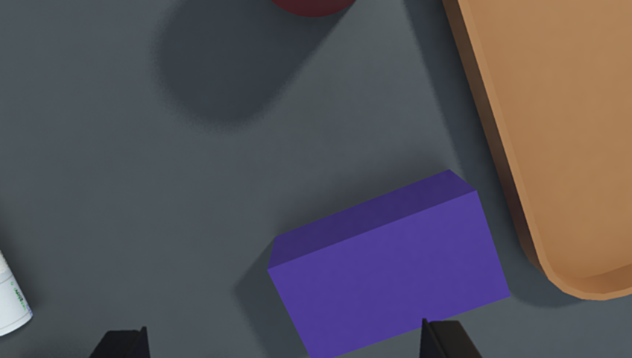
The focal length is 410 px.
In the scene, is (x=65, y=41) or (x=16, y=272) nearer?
(x=65, y=41)

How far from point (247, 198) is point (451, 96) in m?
0.113

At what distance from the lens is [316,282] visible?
0.182 m

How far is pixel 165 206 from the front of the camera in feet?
0.695

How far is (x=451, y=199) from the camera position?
17.2 cm

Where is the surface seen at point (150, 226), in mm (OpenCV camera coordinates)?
(-87, 25, 215)

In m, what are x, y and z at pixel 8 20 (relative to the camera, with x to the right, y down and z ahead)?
(-0.142, -0.073, 0.188)

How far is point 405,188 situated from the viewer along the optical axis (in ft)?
0.674

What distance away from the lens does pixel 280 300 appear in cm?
22.6

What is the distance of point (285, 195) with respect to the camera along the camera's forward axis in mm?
210

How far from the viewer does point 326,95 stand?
19.6cm

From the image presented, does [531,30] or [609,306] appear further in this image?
[609,306]

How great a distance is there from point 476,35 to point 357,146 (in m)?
0.072

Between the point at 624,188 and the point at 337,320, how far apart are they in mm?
158

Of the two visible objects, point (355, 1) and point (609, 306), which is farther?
point (609, 306)

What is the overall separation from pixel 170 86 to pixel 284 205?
81 mm

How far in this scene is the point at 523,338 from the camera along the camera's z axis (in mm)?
232
